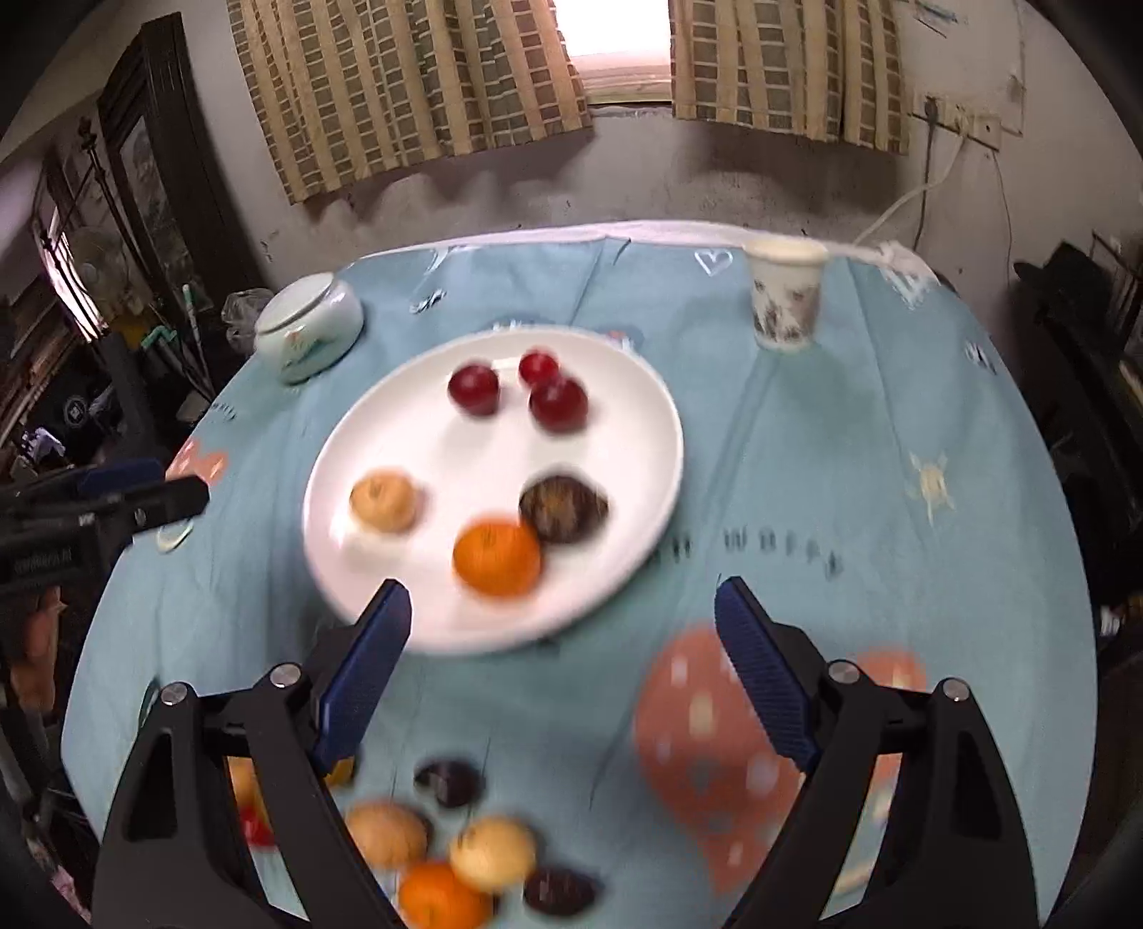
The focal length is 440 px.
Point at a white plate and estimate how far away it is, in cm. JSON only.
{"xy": [470, 469], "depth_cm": 29.7}
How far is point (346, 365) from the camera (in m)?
0.422
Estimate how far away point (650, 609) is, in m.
0.218
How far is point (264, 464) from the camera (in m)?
0.347
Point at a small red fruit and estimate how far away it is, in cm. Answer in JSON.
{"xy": [537, 366], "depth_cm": 31.0}
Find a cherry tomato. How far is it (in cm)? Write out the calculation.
Location: (473, 385)
Endpoints: (473, 363), (473, 415)
Apparent size = 415 - 363 = 52 px
Physical size ≈ 3.8 cm
Depth = focal length · physical size / apparent size = 440 · 3.8 / 52 = 32.2 cm
